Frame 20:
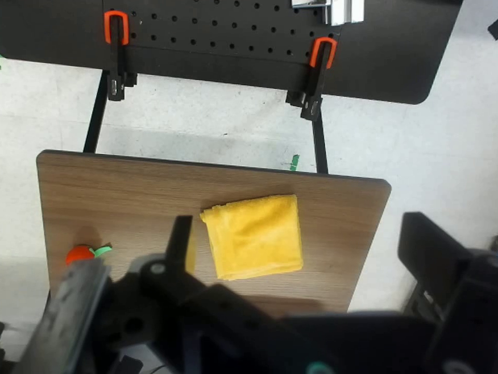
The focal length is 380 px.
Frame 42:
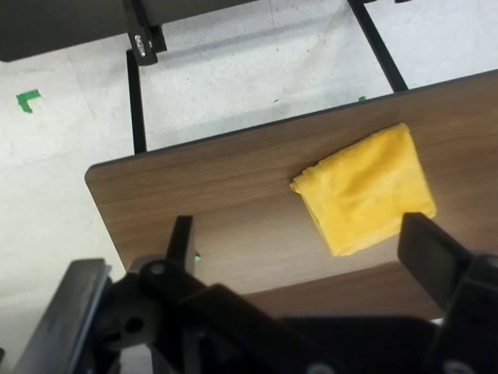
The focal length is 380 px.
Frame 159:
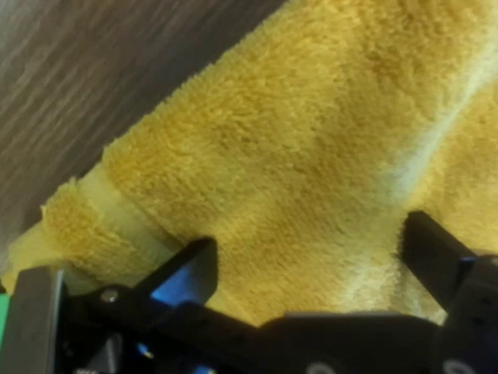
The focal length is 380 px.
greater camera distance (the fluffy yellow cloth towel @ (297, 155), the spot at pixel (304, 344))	the fluffy yellow cloth towel @ (297, 155)
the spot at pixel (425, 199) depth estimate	15 cm
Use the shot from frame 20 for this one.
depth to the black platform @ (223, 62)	55 cm
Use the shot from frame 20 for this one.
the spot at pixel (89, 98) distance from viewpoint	127 cm
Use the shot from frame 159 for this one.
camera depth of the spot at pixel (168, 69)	12 cm
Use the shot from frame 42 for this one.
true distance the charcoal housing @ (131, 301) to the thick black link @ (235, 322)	4 cm
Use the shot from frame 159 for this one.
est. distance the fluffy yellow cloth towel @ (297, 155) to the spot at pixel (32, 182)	9 cm
